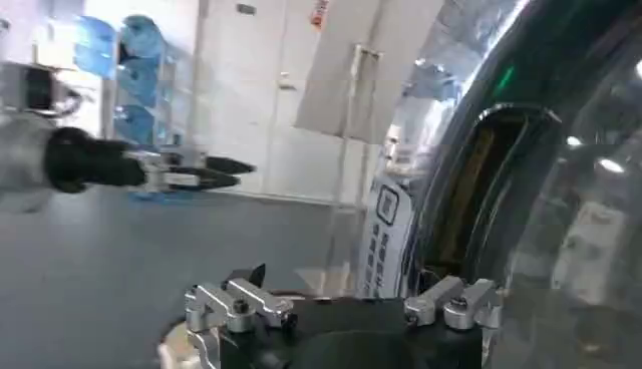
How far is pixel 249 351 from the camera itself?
12.2 cm

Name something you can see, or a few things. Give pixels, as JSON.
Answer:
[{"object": "door", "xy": [562, 202]}]

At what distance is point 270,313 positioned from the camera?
0.422 ft

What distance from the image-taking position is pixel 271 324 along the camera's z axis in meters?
0.129

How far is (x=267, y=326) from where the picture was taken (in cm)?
13.0
